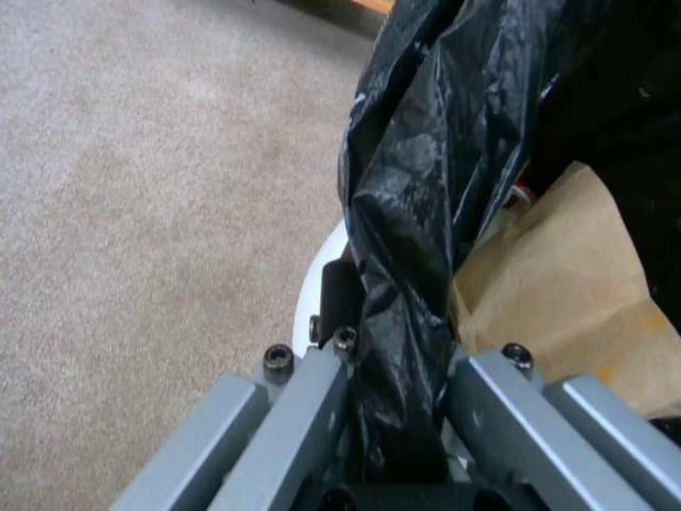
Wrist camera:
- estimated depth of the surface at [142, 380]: 45.2 centimetres.
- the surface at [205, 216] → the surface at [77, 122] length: 28.0 centimetres.
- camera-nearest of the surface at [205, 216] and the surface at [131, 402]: The surface at [131, 402].
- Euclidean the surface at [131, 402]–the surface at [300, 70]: 66.8 centimetres.
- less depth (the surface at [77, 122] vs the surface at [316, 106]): The surface at [77, 122].
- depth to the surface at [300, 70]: 86.3 centimetres.
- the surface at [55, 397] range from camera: 41.9 centimetres.
